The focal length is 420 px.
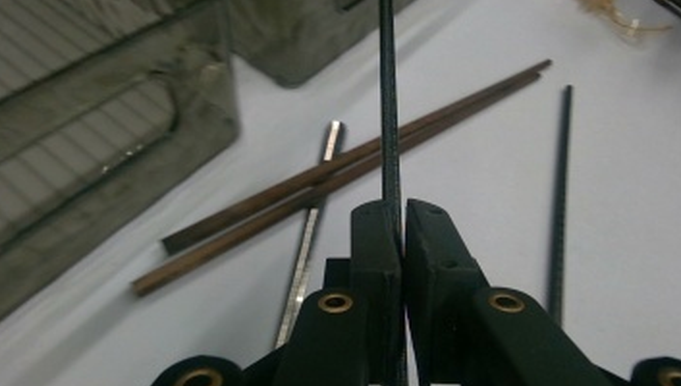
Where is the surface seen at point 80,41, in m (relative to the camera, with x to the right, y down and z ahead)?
(-0.143, -0.083, 0.237)

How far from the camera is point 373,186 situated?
0.206 metres

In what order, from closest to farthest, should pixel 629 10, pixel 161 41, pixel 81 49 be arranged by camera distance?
1. pixel 161 41
2. pixel 81 49
3. pixel 629 10

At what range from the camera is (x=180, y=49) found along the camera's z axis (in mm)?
149

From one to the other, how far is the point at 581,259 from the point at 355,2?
6.95 inches

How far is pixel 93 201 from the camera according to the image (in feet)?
0.519

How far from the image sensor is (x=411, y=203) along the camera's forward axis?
102 mm

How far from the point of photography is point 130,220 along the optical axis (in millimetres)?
182

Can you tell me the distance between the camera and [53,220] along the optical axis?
0.148m

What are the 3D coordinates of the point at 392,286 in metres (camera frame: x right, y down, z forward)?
(0.010, 0.018, 0.078)

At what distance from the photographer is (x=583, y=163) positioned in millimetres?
227

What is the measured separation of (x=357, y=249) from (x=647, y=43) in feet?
1.073

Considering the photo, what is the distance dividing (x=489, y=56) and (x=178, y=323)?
0.775 ft

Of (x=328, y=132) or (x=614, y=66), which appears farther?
(x=614, y=66)

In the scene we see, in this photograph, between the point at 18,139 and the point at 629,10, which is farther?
the point at 629,10

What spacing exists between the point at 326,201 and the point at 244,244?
0.140 ft

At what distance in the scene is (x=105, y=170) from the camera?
154 mm
